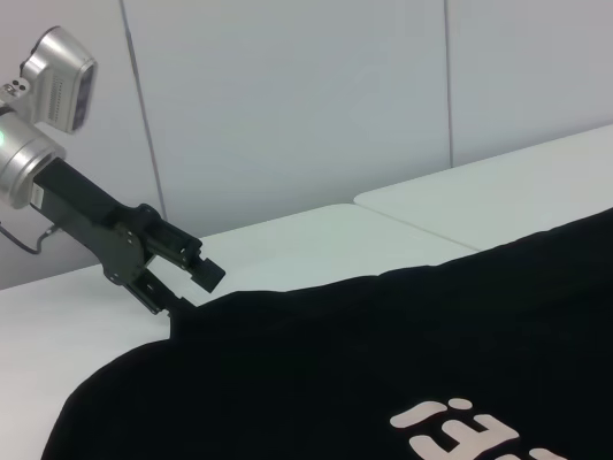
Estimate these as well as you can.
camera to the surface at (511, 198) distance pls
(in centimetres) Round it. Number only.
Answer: 78
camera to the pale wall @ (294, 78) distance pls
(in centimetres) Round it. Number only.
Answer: 84
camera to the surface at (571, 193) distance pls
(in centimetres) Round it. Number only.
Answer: 77
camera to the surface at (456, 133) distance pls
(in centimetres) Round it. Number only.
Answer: 95
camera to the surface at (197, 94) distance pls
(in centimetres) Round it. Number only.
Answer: 80
